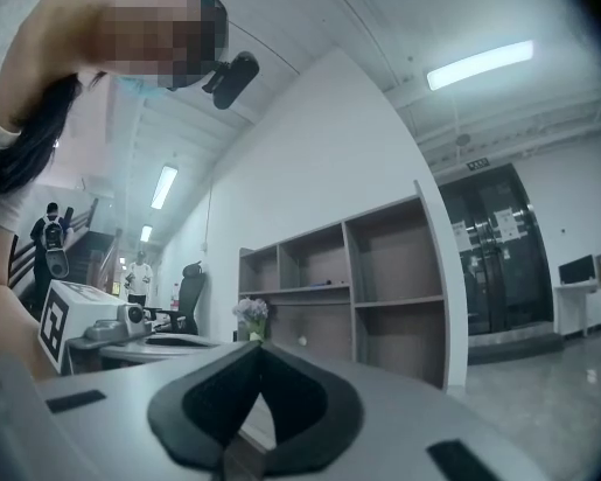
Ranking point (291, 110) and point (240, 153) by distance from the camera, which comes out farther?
Point (240, 153)
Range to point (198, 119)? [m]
1.60 meters
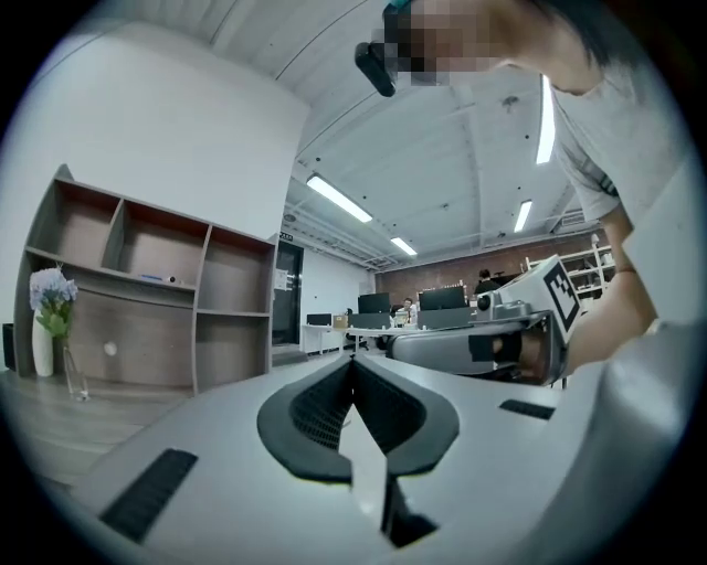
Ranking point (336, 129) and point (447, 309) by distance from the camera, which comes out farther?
Point (447, 309)
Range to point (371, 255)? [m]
4.32 meters
